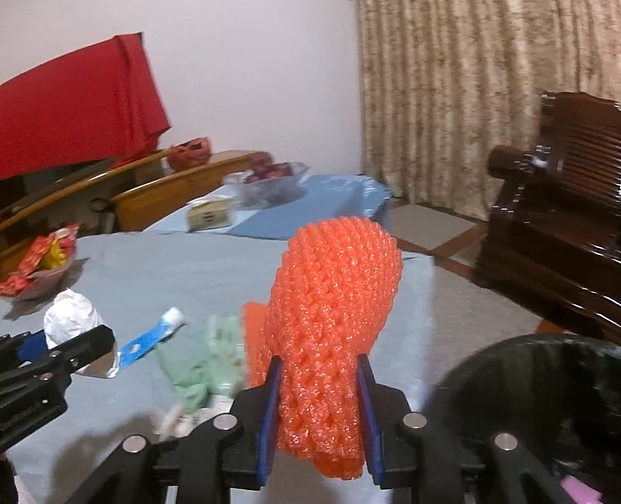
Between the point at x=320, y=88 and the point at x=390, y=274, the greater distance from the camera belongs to the point at x=320, y=88.
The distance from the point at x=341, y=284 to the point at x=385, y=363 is 18.9 cm.
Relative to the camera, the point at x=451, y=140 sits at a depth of 192.2 cm.
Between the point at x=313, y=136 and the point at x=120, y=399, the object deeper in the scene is the point at x=313, y=136.
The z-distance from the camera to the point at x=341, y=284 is 14.0 cm.
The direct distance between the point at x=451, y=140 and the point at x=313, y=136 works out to 102.8 cm.
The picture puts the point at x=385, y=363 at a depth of 29.0 cm.
